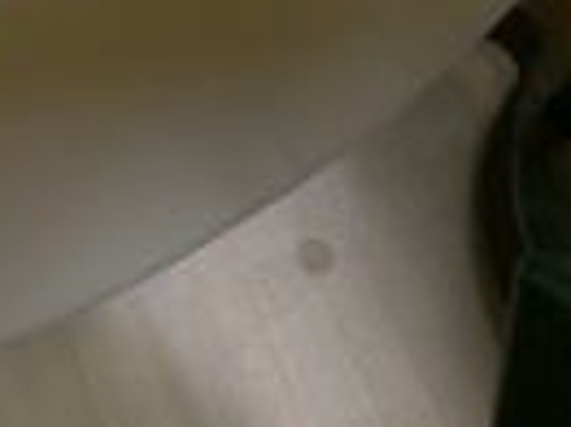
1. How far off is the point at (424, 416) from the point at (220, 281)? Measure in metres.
About 0.038 m
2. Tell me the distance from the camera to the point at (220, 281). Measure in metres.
About 0.159 m
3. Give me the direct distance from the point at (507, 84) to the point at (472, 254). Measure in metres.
About 0.035 m
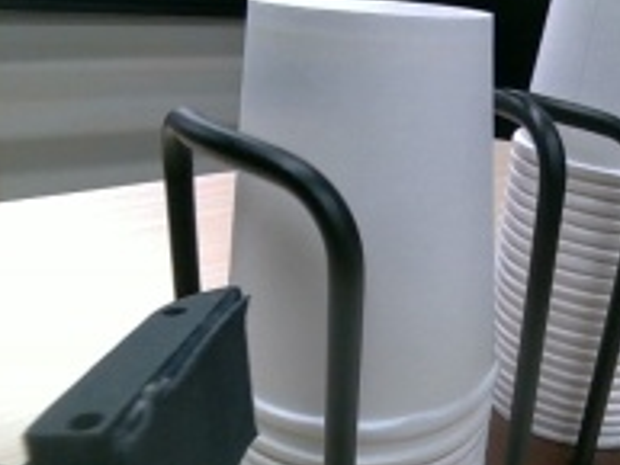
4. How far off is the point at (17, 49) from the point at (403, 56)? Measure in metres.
About 1.598 m
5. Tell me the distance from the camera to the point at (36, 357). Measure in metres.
About 0.312 m
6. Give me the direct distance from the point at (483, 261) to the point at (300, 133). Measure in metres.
About 0.054 m
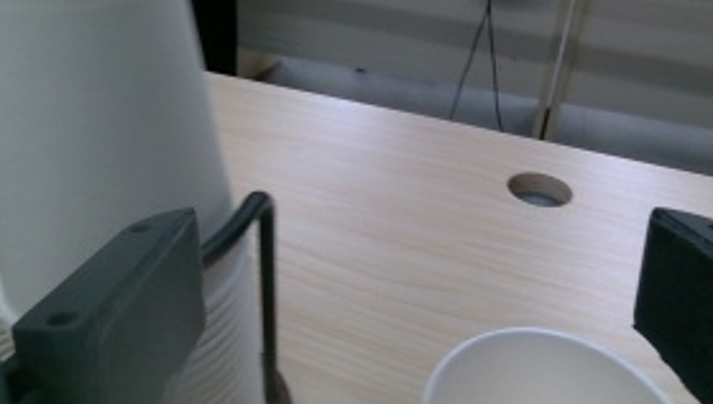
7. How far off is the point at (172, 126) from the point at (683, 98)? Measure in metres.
About 1.669 m
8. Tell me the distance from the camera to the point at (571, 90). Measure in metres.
About 1.599 m
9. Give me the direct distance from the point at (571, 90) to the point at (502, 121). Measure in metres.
About 0.231 m
